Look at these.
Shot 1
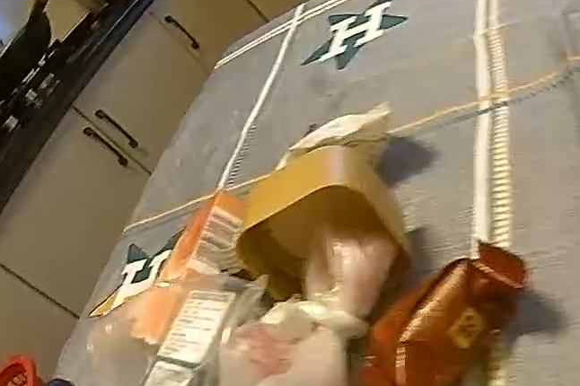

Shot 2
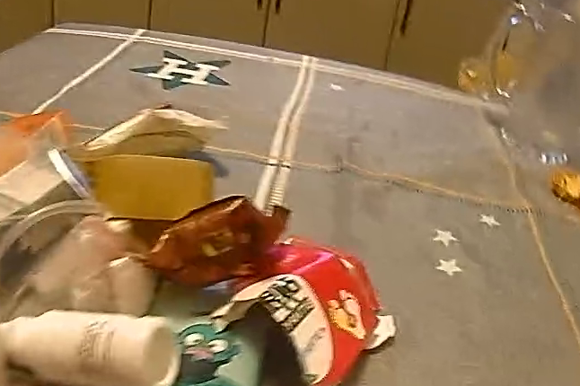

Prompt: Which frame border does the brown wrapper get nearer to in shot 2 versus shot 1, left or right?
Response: Left.

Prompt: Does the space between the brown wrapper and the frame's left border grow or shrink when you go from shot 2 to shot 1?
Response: Grow.

